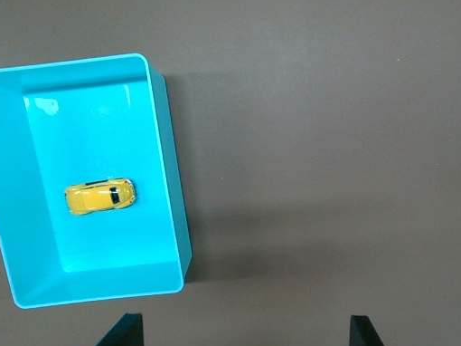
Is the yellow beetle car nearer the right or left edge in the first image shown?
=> left
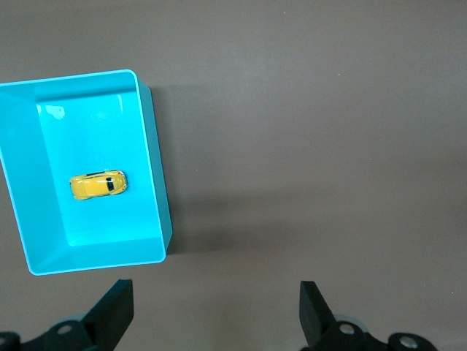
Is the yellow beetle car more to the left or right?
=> left
